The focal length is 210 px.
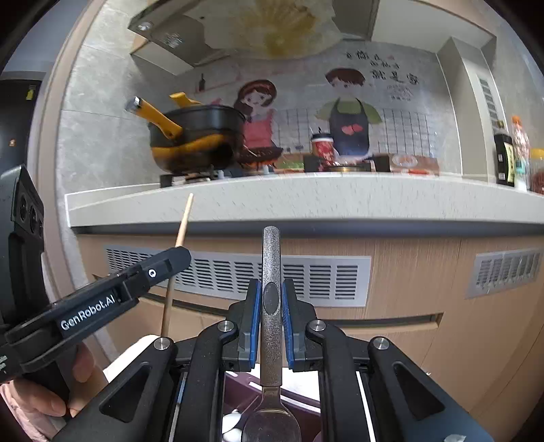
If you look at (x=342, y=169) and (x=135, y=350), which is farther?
(x=342, y=169)

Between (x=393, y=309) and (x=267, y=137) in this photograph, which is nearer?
(x=393, y=309)

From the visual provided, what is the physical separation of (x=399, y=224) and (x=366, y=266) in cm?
7.3

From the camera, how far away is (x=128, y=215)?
32.5cm

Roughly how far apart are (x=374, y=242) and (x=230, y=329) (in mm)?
234

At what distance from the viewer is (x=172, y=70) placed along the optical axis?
2.512 ft

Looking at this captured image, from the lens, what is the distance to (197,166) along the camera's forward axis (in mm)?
525

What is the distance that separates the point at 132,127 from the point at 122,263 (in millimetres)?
606

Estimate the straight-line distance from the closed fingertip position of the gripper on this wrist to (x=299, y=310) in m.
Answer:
0.037

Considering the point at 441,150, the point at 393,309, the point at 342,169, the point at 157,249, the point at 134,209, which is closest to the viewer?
the point at 393,309

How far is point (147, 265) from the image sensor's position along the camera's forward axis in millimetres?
115

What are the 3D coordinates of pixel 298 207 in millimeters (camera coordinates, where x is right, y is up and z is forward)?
(32, 28, 245)

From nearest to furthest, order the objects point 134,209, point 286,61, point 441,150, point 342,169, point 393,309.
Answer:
point 393,309, point 134,209, point 342,169, point 441,150, point 286,61

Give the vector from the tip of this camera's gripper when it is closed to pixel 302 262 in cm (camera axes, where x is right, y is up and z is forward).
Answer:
(4.2, -0.7, 15.4)

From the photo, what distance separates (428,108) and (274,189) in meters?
0.879

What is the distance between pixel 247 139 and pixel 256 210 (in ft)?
2.214

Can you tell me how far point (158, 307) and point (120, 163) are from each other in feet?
1.945

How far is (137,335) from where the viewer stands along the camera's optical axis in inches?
17.94

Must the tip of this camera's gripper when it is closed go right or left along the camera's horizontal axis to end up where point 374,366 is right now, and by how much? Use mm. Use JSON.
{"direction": "right", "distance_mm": 37}

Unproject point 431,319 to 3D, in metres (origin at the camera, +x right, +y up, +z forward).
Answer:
(0.274, -0.151, 0.254)

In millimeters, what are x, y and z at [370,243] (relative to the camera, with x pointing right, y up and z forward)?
(132, -17, 254)

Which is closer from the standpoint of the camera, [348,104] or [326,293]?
[326,293]

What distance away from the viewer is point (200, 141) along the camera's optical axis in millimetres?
479

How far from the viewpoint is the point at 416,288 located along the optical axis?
246 mm

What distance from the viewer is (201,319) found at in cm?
36.2

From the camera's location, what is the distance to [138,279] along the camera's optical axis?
0.330 feet

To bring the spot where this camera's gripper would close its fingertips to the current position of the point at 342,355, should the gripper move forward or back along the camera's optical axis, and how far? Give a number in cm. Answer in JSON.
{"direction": "back", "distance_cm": 6.7}
